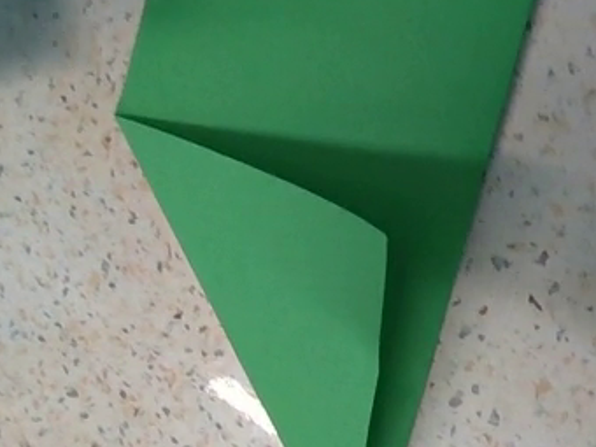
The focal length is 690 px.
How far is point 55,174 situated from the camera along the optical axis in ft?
0.742

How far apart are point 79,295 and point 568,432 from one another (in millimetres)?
149

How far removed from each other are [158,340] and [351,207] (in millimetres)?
74

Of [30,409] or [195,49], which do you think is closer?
[195,49]

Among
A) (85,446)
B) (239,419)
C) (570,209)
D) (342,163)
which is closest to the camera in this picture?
(570,209)

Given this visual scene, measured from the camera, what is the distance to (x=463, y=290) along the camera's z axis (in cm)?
15.9

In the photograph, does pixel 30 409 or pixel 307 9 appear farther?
pixel 30 409

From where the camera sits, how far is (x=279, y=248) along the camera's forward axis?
0.558 feet

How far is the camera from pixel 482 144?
0.156m

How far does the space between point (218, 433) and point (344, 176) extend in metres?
0.081

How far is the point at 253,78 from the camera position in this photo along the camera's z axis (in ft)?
0.594

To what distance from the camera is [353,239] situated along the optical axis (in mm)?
160

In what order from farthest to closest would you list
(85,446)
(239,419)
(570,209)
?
(85,446)
(239,419)
(570,209)

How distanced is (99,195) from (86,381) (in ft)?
0.187

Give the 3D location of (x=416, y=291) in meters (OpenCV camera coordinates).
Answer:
(0.028, 0.016, 0.162)

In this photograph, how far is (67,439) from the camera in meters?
0.222

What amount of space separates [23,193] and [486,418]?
0.533ft

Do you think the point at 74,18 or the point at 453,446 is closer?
the point at 453,446

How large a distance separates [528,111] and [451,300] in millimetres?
48

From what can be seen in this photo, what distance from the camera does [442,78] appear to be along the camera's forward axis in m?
0.160

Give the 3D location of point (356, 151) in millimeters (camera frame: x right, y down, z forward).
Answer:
(15, -18, 169)

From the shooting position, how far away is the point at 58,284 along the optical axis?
0.738 feet

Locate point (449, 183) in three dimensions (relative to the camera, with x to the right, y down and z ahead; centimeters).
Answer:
(3.6, -0.9, 15.9)
